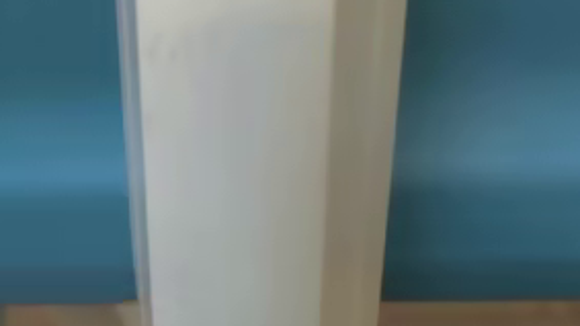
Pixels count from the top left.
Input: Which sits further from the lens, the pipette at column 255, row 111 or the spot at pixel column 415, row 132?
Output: The spot at pixel column 415, row 132
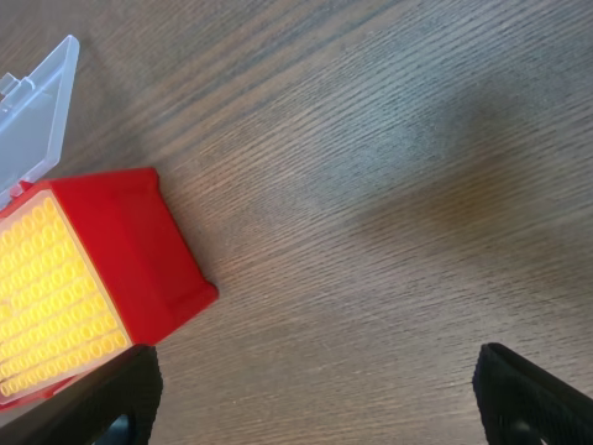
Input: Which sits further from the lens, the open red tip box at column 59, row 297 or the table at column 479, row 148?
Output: The open red tip box
